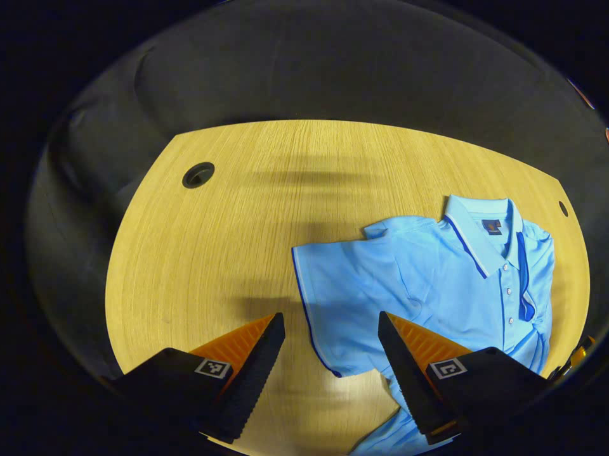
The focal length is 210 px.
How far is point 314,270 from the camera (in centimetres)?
18.9

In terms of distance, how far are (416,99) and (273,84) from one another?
0.225 m

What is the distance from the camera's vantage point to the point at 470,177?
0.237m

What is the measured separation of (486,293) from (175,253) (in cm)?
36.6

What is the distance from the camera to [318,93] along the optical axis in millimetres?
252

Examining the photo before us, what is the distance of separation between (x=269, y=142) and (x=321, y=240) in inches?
7.76

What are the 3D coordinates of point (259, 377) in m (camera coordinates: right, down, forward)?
(-0.029, 0.092, 0.080)

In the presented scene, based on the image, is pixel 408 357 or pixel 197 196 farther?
pixel 197 196

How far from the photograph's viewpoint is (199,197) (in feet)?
0.801

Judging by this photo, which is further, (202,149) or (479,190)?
(202,149)

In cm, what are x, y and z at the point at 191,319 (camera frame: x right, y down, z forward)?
(-12.3, 10.7, 17.0)

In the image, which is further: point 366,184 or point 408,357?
point 366,184

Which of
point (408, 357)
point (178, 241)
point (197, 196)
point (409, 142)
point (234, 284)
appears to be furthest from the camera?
point (409, 142)

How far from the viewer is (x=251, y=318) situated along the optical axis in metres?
0.171

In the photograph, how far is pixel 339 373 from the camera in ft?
0.453

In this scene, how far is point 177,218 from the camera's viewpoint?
0.759ft

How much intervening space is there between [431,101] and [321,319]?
0.375m

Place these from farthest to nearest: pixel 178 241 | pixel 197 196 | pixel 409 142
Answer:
pixel 409 142
pixel 197 196
pixel 178 241

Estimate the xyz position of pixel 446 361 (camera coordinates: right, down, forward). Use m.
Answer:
(0.062, 0.071, 0.056)

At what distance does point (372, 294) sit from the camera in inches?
6.80

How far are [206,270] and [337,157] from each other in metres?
0.229

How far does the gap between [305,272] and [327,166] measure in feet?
0.508

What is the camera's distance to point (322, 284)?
182 mm
